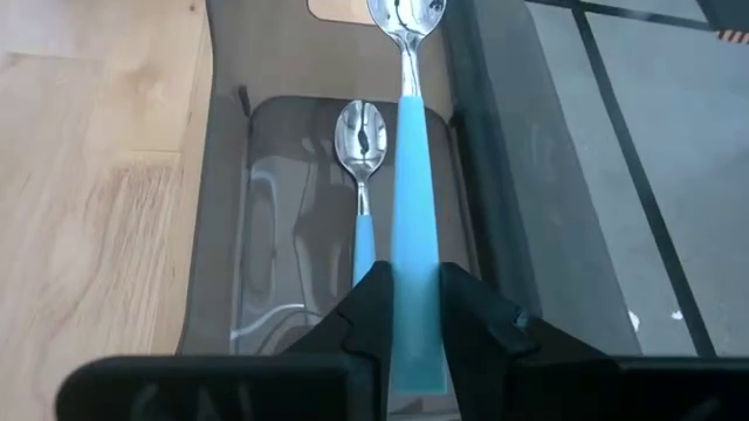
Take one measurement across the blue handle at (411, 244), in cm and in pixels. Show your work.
Real size ≈ 1.3 cm
Opposite edges: (391, 244), (437, 244)
Size in pixels = 437 - 391 = 46 px
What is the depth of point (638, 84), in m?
1.66
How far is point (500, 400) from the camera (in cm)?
6.4
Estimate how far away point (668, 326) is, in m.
1.20
